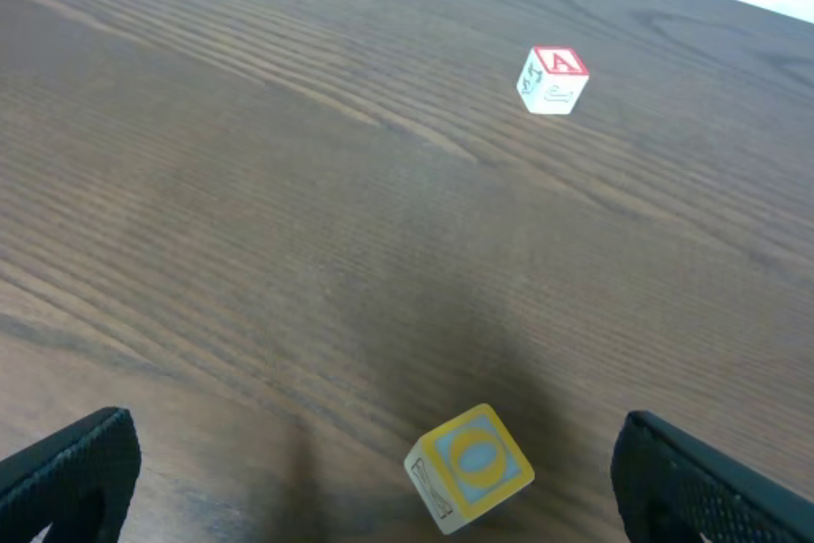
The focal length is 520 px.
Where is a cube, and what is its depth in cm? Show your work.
Pixel: (466, 463)
Endpoints: (420, 494), (513, 438)
Size in pixels = sqrt((513 - 420)^2 + (494 - 438)^2) = 109 px
Physical size ≈ 3.8 cm
Depth = focal length * physical size / size in pixels = 520 * 3.8 / 109 = 18.1 cm
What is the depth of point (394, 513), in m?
0.188
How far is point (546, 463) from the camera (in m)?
0.206
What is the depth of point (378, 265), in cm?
25.1
